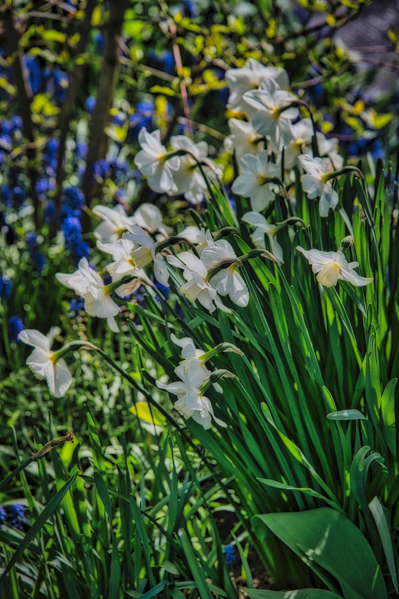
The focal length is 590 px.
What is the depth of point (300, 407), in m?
0.529
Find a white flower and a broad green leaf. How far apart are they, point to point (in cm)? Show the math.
White flower: at (225, 275), depth ~ 46.3 cm
Broad green leaf: at (384, 538), depth ~ 46.2 cm
Offset across the image ~ 24.0 cm
Depth offset = 46.3 - 46.2 = 0.1 cm
Total distance = sqrt(offset across the image**2 + depth offset**2) = sqrt(24.0**2 + 0.1**2) = 24.0 cm
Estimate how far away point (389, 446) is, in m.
0.511
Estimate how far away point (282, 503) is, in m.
0.538
